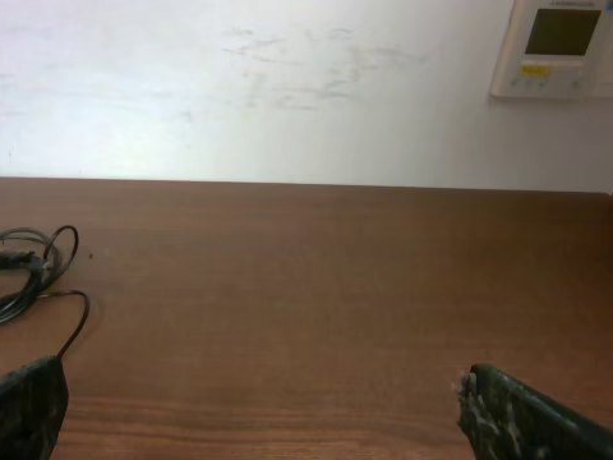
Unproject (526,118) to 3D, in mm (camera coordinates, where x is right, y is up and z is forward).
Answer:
(315, 161, 622)

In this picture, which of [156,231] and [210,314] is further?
[156,231]

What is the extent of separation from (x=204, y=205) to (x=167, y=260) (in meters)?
0.136

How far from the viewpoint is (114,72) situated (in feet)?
1.741

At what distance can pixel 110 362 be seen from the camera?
30.5 centimetres

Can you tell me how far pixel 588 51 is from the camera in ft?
1.877

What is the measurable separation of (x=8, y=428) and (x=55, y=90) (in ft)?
1.937

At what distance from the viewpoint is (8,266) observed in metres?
0.387

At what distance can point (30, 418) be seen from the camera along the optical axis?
0.075m

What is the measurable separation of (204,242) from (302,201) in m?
0.169

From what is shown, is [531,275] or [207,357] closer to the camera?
[207,357]

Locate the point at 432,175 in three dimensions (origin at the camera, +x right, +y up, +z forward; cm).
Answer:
(19.0, 8.3, 65.2)

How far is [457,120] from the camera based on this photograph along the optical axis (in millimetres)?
613

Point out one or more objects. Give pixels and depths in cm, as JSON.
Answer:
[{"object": "wall control panel", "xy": [579, 50], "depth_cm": 57.0}]

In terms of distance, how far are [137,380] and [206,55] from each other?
41.8cm

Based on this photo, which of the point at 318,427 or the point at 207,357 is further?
the point at 207,357

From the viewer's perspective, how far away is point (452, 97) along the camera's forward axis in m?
0.597

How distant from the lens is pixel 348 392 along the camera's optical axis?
30.6cm
